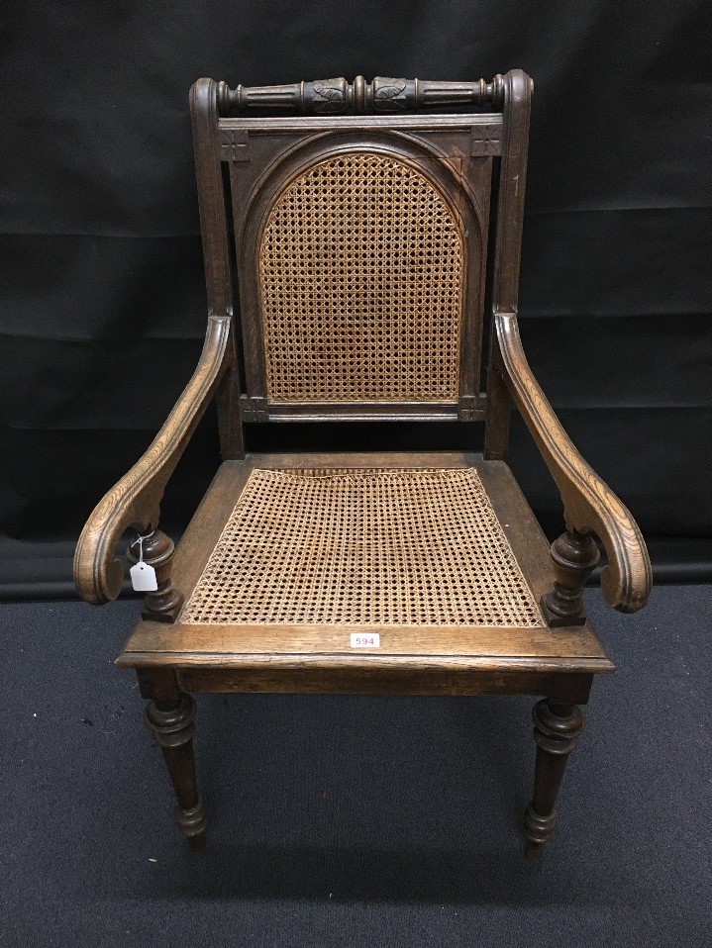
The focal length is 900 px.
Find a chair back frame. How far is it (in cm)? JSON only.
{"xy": [413, 144], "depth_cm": 128.5}
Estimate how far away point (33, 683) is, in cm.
162.6
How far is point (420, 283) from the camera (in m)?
1.36
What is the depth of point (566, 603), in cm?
109.0
